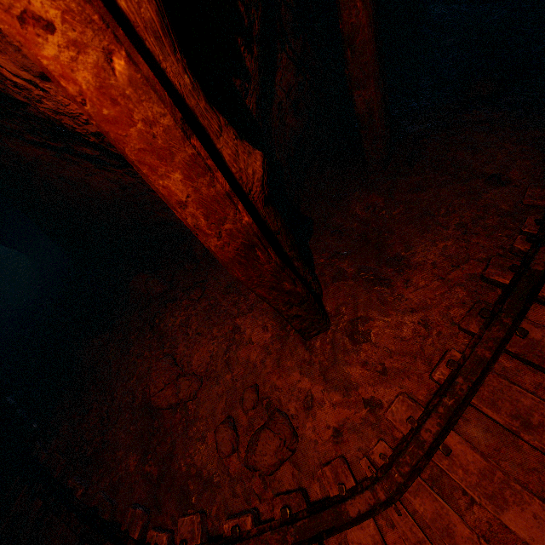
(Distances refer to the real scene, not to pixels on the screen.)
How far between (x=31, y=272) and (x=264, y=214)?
5.87m

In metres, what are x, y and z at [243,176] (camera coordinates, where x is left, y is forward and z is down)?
(0.13, 1.22, -0.43)

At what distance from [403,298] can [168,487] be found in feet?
7.66

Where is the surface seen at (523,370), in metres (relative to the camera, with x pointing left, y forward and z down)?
(-1.53, 1.66, 0.60)

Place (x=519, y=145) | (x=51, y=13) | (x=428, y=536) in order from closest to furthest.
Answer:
(x=51, y=13)
(x=428, y=536)
(x=519, y=145)

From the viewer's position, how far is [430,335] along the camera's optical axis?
1.94 meters

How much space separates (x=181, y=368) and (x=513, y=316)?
8.35ft

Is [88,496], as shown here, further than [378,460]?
Yes

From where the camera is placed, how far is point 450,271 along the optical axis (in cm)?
212

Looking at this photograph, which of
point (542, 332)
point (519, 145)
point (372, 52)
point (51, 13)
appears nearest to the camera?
point (51, 13)

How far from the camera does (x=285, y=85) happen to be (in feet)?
9.07

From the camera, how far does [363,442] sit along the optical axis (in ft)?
5.84

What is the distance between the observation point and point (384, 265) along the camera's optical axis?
240 cm

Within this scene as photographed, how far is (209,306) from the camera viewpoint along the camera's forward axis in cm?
286

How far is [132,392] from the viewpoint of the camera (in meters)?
2.64

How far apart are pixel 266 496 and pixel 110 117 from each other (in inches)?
91.5

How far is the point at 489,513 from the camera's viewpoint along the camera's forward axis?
138cm

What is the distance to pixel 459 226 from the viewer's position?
222 centimetres

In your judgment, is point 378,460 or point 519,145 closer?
point 378,460

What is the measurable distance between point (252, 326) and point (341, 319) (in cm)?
85

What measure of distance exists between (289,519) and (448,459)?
993 millimetres

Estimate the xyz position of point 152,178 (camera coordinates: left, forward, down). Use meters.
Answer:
(0.40, 0.91, -0.31)

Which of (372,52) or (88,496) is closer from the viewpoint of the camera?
(372,52)
